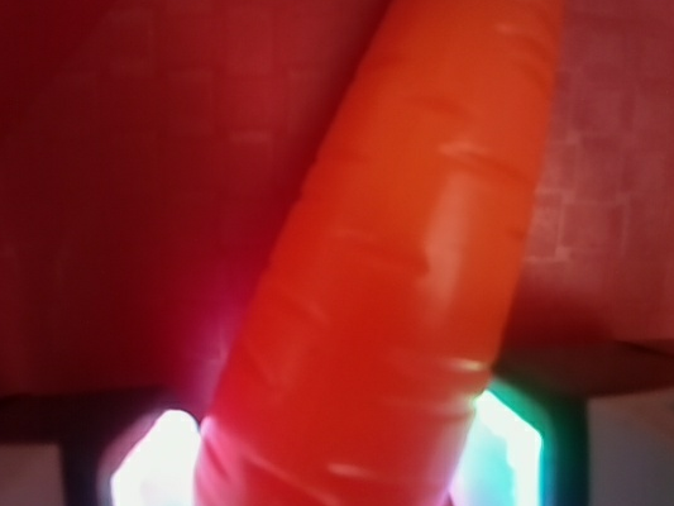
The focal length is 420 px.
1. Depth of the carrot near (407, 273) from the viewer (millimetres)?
45
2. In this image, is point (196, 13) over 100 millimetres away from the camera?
No
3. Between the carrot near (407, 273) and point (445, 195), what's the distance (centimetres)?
0.9
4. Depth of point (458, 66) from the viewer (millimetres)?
45
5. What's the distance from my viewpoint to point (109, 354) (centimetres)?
5.9
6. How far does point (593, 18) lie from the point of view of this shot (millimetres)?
55
